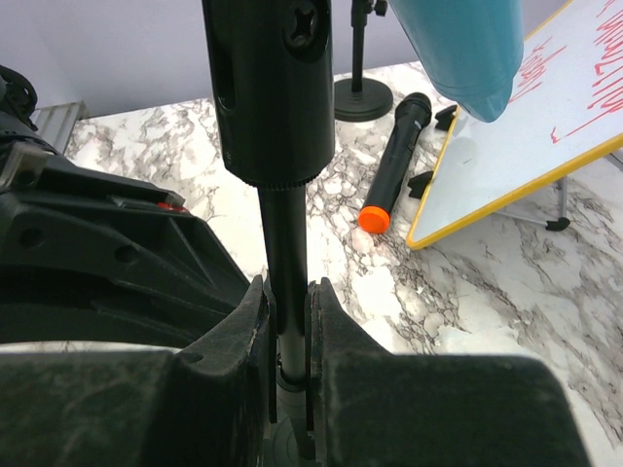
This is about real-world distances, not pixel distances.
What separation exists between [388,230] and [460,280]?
9.3 cm

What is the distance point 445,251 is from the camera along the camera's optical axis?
393 millimetres

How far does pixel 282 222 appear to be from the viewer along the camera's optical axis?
3.73 inches

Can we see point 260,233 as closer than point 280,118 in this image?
No

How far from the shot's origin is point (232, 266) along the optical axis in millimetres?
202

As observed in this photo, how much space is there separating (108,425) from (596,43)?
0.429 m

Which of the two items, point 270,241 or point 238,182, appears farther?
point 238,182

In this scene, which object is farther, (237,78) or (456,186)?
(456,186)

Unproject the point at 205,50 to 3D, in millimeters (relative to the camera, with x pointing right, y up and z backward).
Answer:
(-184, 316, -641)

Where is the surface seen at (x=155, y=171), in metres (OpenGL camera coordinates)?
(-0.217, 0.088, -0.517)

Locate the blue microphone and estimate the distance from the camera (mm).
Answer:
(467, 40), 113 mm

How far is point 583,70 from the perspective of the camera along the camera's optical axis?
0.308 meters

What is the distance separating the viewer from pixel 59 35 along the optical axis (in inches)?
23.04

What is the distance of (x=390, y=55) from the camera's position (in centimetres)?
72.7

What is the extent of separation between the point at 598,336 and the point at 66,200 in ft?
1.289

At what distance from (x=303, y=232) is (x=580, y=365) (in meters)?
0.318

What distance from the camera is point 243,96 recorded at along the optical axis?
69mm

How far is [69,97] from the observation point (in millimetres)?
653
